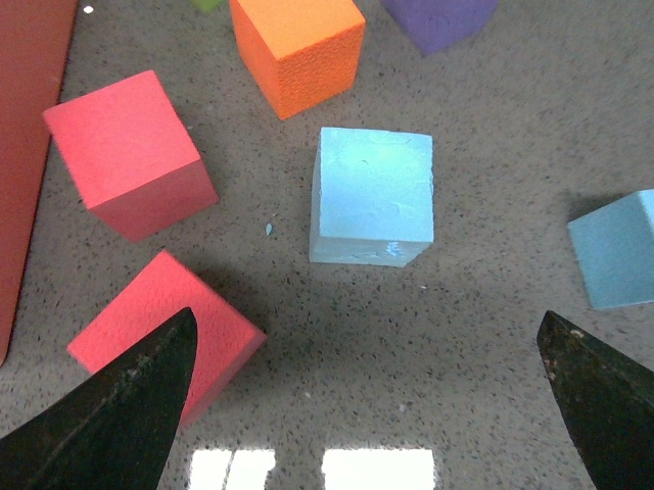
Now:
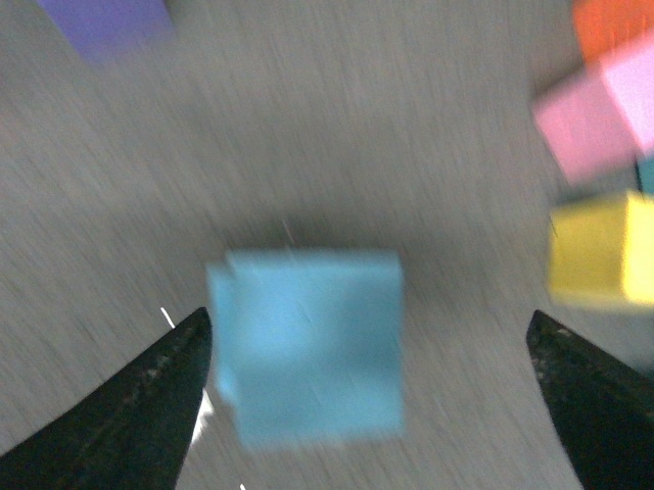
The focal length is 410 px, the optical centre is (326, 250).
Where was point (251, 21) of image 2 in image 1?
out of view
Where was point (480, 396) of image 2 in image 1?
out of view
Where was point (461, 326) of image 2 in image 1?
out of view
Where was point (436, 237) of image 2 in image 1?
out of view
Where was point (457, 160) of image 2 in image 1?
out of view
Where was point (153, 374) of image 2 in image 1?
on the gripper
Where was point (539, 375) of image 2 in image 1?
on the gripper
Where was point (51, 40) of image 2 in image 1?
out of view
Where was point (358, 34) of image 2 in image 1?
out of view
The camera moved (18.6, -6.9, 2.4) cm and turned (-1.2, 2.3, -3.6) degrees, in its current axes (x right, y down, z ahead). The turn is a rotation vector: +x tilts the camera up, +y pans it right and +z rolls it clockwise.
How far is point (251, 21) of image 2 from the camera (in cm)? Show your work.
In image 1: out of view, so can't triangulate
Depth ≈ 28.5 cm
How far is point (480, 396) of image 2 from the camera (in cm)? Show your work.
In image 1: out of view, so can't triangulate
Depth ≈ 26.5 cm
